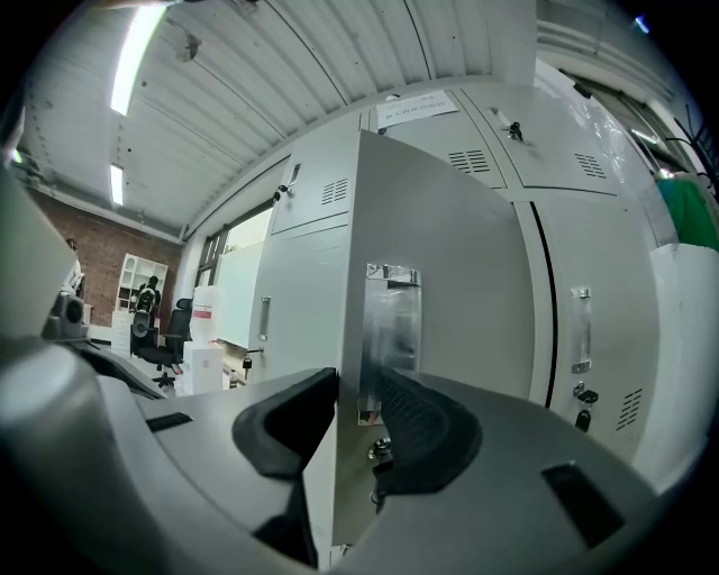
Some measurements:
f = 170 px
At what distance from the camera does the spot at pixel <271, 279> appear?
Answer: Around 40.1 cm.
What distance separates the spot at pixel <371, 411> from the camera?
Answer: About 10.3 cm from the camera.
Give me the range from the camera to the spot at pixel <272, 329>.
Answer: The camera is 36.3 cm from the spot at pixel <272, 329>.
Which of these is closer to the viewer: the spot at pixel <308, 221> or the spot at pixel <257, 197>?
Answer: The spot at pixel <308, 221> is nearer.
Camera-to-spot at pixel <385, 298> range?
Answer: That's 11.7 cm.
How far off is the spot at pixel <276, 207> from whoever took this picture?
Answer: Its depth is about 47.3 cm.
